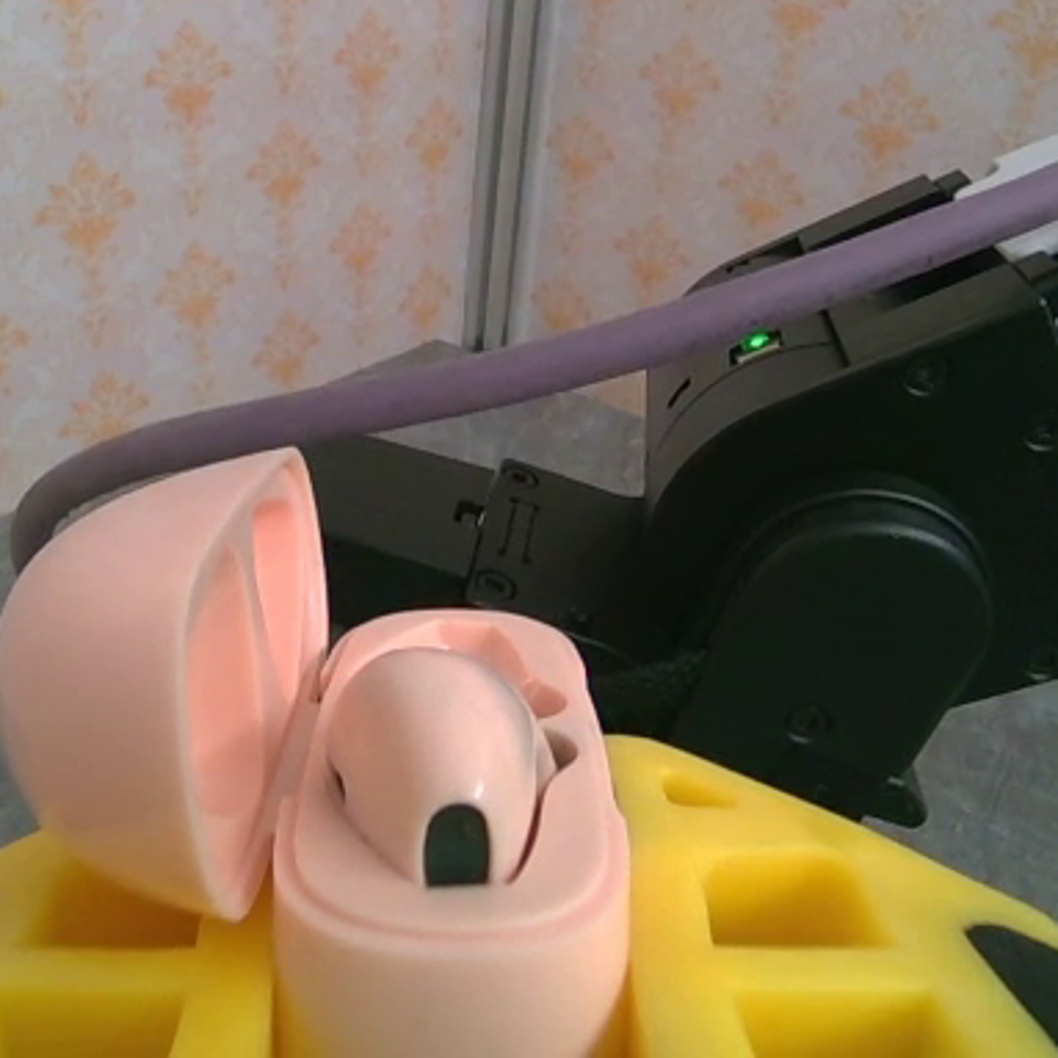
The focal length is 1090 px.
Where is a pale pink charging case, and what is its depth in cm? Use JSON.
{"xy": [167, 683], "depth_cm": 5.5}
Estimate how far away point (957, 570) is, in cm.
13.4
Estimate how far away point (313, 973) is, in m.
0.055
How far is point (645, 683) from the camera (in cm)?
16.2
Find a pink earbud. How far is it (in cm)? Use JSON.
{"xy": [437, 752], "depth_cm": 5.8}
